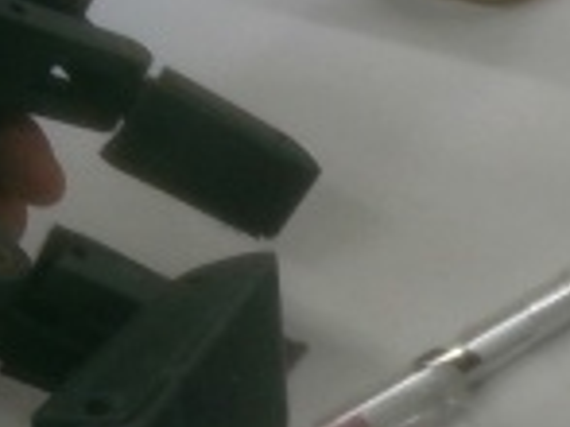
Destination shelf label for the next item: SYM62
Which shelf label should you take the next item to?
The next item should go to the shelf labelled SYM62.
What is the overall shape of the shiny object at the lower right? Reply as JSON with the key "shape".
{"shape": "long thin cylinder"}
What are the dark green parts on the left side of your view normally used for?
Gripping and holding objects
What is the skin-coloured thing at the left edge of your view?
A person's finger
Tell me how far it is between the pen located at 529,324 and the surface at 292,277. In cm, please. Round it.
7 centimetres.
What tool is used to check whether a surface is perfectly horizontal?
A spirit level
